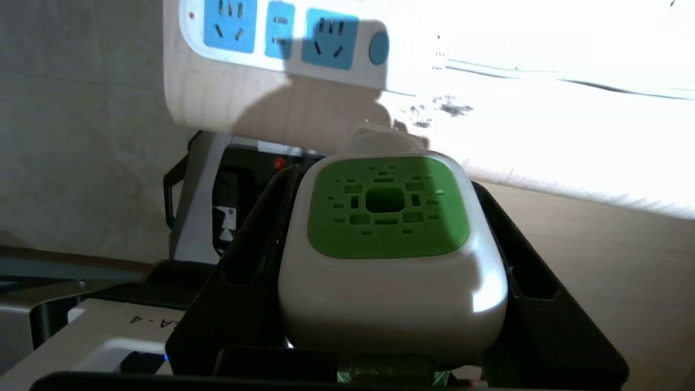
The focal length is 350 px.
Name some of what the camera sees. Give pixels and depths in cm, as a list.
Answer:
- power strip (282, 40): 23.0 cm

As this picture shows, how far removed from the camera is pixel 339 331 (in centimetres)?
6.8

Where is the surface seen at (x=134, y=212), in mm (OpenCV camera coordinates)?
(-797, 55, 1296)

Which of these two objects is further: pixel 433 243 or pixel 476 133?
pixel 476 133

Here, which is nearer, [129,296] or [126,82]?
[129,296]

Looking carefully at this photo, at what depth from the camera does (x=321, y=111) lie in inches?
10.76

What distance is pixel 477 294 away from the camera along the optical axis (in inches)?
2.64

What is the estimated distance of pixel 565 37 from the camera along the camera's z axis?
243 millimetres

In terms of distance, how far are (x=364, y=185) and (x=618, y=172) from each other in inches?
11.07

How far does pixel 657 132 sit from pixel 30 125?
164.7 centimetres

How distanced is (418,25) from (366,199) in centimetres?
18.2

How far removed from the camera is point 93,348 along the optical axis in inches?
12.73

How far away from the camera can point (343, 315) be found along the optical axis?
6.7 cm

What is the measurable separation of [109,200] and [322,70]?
53.75 inches

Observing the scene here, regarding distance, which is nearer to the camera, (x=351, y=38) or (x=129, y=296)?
(x=351, y=38)

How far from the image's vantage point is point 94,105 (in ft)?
3.796

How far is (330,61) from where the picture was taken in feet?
0.762

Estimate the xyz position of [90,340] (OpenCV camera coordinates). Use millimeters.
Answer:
(-246, 137, 331)
